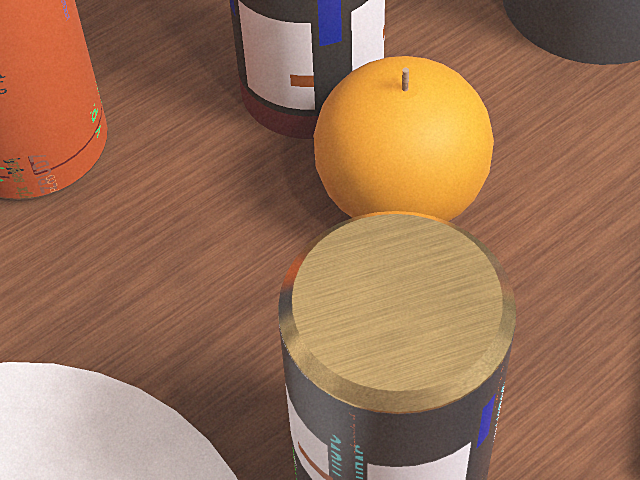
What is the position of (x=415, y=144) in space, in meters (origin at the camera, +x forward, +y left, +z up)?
(0.451, -0.035, 0.035)

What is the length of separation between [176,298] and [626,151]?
20.0cm

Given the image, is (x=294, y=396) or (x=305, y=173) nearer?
(x=294, y=396)

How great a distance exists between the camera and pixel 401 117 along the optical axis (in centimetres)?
45.3

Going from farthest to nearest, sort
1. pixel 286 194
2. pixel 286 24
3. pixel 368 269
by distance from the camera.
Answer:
pixel 286 194 > pixel 286 24 > pixel 368 269

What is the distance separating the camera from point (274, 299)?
1.587 ft

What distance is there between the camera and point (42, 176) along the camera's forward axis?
1.648ft

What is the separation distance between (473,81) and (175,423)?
214 mm

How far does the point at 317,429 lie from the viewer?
0.350 m

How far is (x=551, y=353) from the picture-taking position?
46.6 cm

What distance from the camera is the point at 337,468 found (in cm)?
36.1

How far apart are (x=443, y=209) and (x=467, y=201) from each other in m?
0.012

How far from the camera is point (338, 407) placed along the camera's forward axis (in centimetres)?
32.9

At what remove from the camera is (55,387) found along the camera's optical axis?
0.447 meters

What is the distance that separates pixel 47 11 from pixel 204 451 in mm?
169

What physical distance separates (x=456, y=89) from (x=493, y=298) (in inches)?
5.80

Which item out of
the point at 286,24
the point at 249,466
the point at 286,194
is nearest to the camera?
the point at 249,466

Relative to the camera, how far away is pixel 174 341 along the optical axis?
474 mm

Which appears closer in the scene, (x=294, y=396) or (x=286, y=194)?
(x=294, y=396)

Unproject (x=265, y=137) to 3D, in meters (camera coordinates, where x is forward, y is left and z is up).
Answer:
(0.533, 0.024, 0.045)

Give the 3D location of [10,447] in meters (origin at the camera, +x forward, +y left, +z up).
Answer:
(0.440, 0.111, -0.075)
